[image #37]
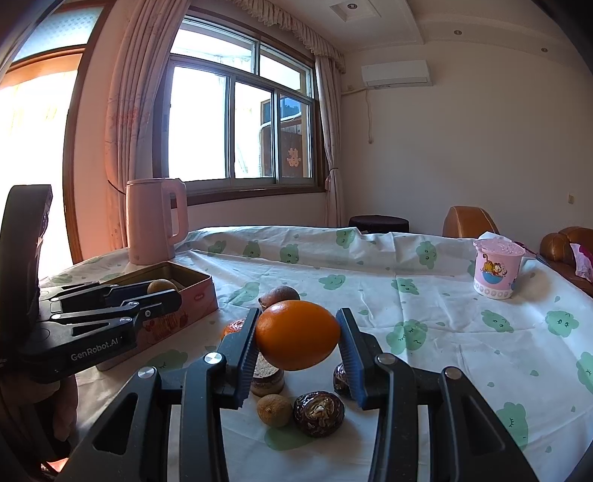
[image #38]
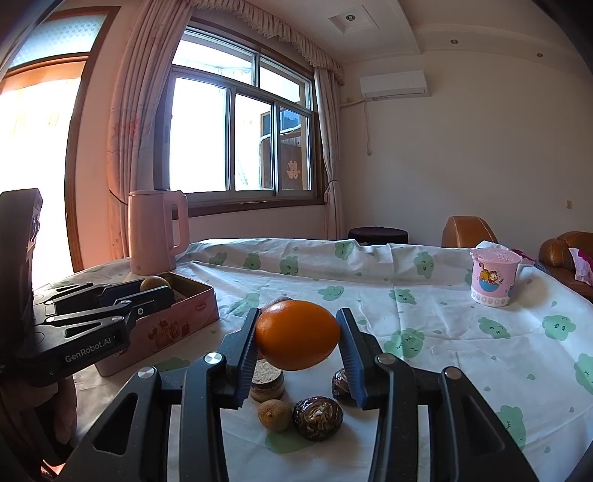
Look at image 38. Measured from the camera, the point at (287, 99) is 199 centimetres away.
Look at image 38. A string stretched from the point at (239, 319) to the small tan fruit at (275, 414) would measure 19 centimetres.
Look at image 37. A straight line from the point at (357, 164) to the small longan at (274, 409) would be 270 centimetres long.
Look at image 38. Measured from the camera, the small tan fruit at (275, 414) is 13 centimetres away.
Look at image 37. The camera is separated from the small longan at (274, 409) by 12 centimetres.
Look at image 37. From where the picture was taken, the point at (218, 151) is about 153 centimetres away.
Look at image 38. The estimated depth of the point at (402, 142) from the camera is 219 centimetres.
